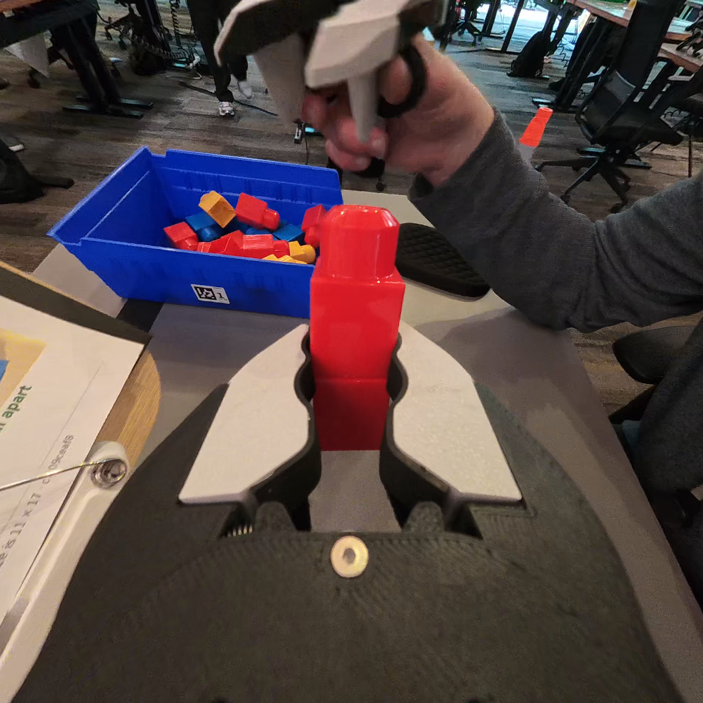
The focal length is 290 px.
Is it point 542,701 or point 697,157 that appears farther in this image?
point 697,157

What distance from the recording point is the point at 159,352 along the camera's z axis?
0.354m

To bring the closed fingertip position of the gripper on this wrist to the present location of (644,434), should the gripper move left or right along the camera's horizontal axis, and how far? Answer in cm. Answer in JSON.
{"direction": "right", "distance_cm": 34.1}

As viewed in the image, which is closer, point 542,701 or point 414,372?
point 542,701

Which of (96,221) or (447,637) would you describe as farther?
(96,221)

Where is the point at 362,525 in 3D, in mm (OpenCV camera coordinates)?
(10, 161, 273)

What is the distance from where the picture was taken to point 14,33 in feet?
4.415

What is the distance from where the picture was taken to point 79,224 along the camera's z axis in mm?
335

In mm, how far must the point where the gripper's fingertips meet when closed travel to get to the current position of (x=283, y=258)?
274

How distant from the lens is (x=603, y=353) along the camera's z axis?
1390mm

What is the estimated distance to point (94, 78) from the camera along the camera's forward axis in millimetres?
2128

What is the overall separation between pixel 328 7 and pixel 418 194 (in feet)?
0.536

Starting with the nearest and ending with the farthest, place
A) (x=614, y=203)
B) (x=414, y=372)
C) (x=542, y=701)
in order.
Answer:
(x=542, y=701) < (x=414, y=372) < (x=614, y=203)

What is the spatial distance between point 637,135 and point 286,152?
89.22 inches

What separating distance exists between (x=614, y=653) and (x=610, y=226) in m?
0.434

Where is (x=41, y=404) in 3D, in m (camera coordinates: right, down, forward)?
(-0.128, 0.022, 0.122)

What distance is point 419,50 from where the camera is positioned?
0.182 meters

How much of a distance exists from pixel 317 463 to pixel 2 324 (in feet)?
0.493

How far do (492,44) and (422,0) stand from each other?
22.098ft

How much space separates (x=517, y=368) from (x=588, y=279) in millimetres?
132

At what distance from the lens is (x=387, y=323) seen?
0.103 meters

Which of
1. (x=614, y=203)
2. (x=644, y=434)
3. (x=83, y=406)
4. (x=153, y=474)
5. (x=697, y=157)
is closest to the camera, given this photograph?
(x=153, y=474)

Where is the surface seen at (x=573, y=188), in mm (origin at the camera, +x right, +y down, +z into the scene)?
(1707, -1252, 2264)

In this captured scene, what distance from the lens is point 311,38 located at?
183 millimetres

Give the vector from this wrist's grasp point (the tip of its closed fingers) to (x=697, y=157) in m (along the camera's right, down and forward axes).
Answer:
(3.232, -1.803, 2.611)

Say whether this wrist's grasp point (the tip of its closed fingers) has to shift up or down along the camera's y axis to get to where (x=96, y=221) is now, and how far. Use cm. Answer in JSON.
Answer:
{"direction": "up", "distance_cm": 14.6}

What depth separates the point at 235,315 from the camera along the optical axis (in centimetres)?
39.5
